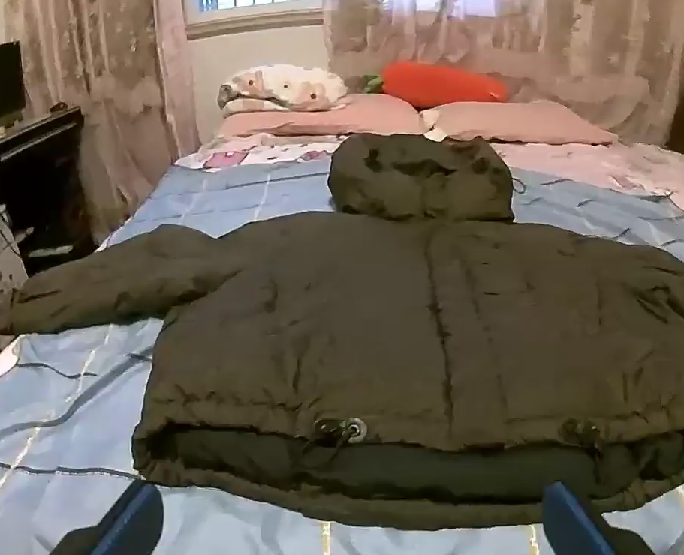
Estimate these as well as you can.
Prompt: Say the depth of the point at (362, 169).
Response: Roughly 0.767 meters from the viewpoint.

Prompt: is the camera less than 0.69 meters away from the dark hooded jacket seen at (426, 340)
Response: Yes

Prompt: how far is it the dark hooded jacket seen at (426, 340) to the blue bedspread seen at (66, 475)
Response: 0.366 meters

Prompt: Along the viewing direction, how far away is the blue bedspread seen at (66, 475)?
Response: Somewhere near 0.327 meters.

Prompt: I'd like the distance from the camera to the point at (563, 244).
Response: Maybe 0.638 meters.

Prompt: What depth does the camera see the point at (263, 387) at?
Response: Approximately 0.351 meters.

